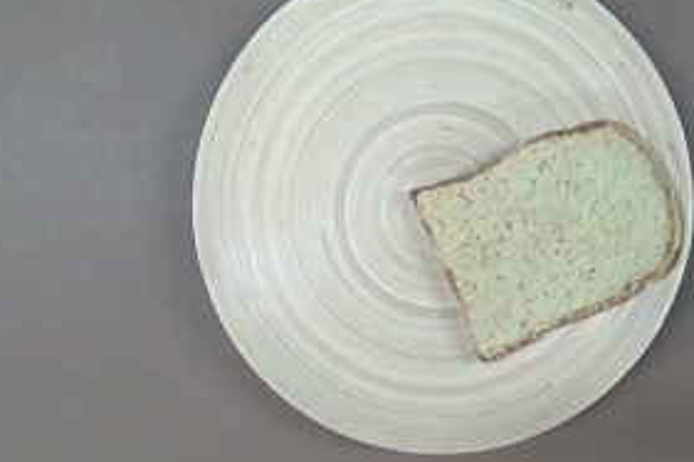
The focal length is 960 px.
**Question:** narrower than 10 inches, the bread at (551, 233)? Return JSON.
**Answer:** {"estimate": true}

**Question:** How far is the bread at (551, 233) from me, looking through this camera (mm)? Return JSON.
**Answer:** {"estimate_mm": 578}

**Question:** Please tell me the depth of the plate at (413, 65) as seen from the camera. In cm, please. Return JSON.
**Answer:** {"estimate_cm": 58.6}

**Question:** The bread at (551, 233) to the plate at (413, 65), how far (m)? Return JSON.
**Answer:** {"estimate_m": 0.133}

